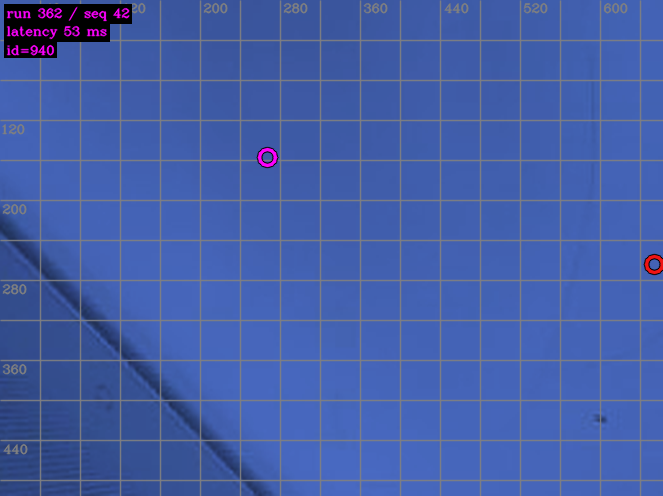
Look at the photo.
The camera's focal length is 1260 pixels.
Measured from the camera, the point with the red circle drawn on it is 17.6 in away.
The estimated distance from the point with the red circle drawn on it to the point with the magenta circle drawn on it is 5.6 in.
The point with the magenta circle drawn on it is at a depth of 16.6 in.
